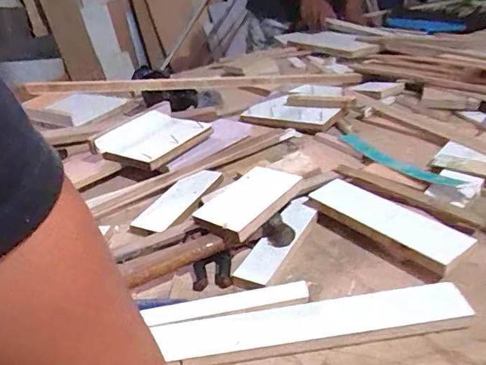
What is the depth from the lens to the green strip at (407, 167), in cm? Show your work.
Opposite edges: (339, 136), (457, 186)
True size across the line of sight ≈ 21.7 cm
Size in pixels = √((457 − 339)² + (186 − 136)²) = 128 px
Focal length ≈ 440 px
Depth = focal length × true size ÷ size in pixels = 440 × 21.7 ÷ 128 = 74.6 cm
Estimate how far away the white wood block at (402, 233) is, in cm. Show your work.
Opposite edges: (310, 192), (458, 257)
True size across the line of sight ≈ 21.8 cm
Size in pixels = √((458 − 310)² + (257 − 192)²) = 162 px
Depth = focal length × true size ÷ size in pixels = 440 × 21.8 ÷ 162 = 59.2 cm
